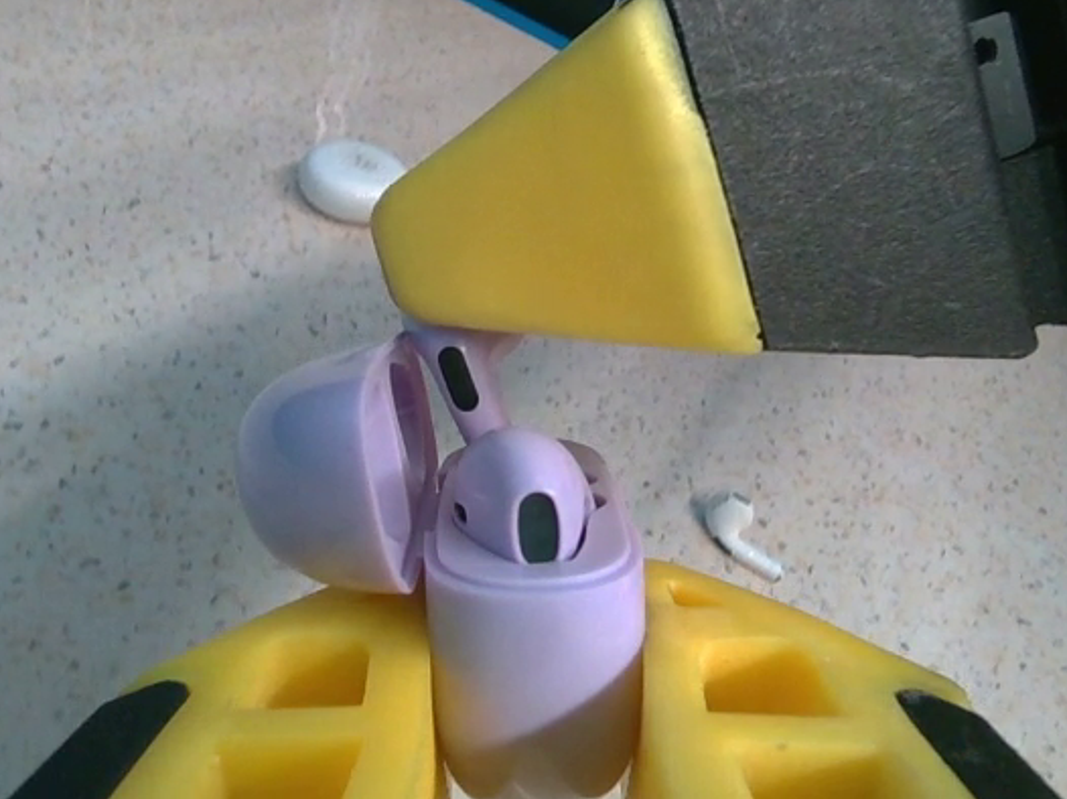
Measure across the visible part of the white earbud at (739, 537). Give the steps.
Real size ~ 2.7 cm
Edges: (719, 497), (756, 572)
Size in pixels = sqrt((756 - 719)**2 + (572 - 497)**2) = 84 px
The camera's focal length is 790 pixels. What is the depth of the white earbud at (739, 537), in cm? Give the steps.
Depth = focal length * real size / size in pixels = 790 * 2.7 / 84 = 25.4 cm
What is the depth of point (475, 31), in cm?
59.7
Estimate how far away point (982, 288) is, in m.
0.080
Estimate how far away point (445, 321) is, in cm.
8.7
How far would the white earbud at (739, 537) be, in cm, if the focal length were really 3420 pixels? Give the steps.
Depth = focal length * real size / size in pixels = 3420 * 2.7 / 84 = 109.9 cm
